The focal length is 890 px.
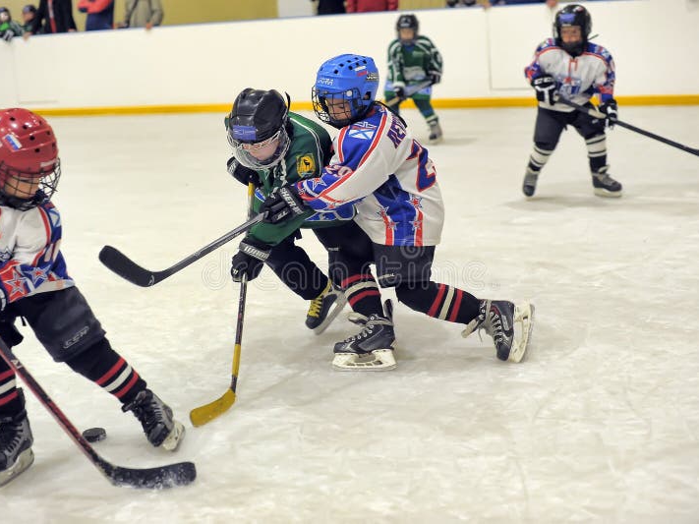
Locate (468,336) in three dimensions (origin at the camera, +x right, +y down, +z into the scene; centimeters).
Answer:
(34, 22, 256)

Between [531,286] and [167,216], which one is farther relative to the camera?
[167,216]

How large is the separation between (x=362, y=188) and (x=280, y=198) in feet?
0.68

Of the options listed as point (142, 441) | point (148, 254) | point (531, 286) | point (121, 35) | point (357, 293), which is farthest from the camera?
point (121, 35)

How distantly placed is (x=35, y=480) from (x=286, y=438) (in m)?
0.53

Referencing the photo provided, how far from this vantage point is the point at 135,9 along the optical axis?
940 centimetres

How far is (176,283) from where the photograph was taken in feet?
10.6

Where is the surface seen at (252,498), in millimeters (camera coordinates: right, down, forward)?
(-189, 461, 1729)

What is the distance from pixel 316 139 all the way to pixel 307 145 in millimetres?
43

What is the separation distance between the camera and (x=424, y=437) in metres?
1.95

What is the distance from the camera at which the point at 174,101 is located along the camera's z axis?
8.99 m

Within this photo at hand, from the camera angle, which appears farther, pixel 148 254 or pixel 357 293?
pixel 148 254

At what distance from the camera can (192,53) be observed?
8760 mm

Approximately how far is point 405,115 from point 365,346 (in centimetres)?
567

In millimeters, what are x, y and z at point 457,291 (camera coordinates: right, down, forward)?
(291, 79, 2388)

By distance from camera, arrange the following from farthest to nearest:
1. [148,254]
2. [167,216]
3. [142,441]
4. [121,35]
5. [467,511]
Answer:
[121,35]
[167,216]
[148,254]
[142,441]
[467,511]

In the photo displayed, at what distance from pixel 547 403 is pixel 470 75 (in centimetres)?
591

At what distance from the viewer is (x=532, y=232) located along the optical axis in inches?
145

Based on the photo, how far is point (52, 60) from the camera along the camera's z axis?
364 inches

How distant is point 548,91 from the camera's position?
4108 mm

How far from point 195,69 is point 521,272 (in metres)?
6.32

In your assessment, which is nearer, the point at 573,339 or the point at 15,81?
the point at 573,339

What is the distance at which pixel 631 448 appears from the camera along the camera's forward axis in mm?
1839
